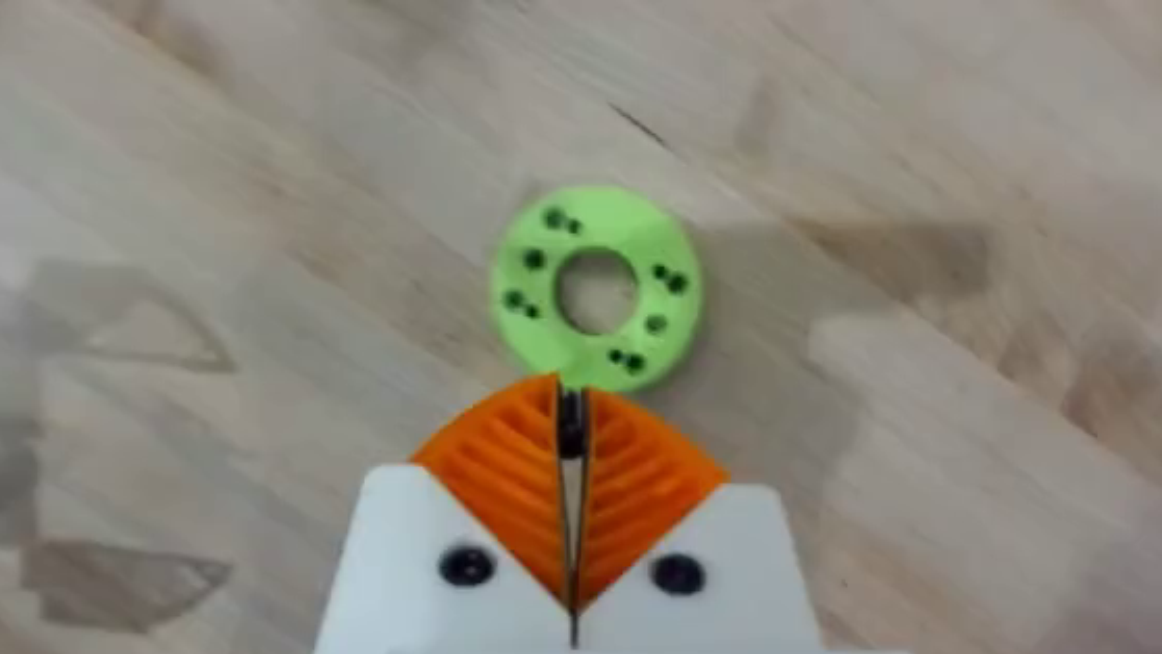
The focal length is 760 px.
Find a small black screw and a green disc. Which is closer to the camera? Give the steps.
Small black screw: pixel (675, 571), depth ~ 14.0 cm
Green disc: pixel (586, 219), depth ~ 32.1 cm
Comparison: 14.0 < 32.1
Closer: small black screw
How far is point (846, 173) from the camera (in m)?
0.330
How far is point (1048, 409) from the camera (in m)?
0.333
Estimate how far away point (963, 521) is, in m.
0.341
